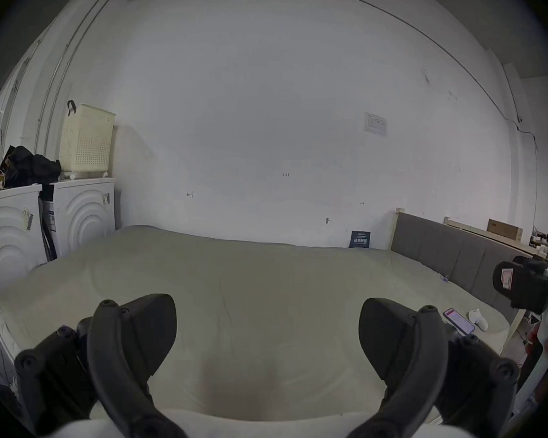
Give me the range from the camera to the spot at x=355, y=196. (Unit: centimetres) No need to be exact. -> The spot at x=355, y=196 sits about 128cm away.
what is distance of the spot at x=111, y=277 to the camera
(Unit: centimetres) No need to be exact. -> It's about 48cm away.
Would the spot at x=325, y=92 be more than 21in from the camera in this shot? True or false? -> true
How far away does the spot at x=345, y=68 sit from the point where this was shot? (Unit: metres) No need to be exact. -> Depth: 1.07m.
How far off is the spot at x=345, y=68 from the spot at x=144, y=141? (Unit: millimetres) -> It comes to 1636mm.
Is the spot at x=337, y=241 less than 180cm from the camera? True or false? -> true
